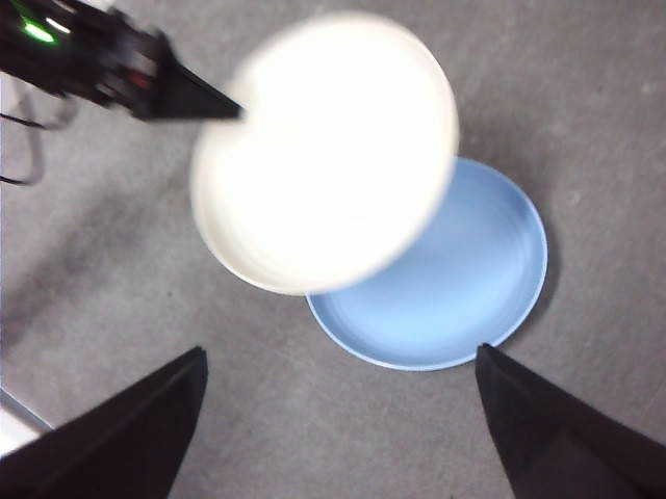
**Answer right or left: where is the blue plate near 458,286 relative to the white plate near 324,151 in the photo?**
right

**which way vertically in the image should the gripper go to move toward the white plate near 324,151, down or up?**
up

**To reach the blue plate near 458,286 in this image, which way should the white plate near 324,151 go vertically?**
down

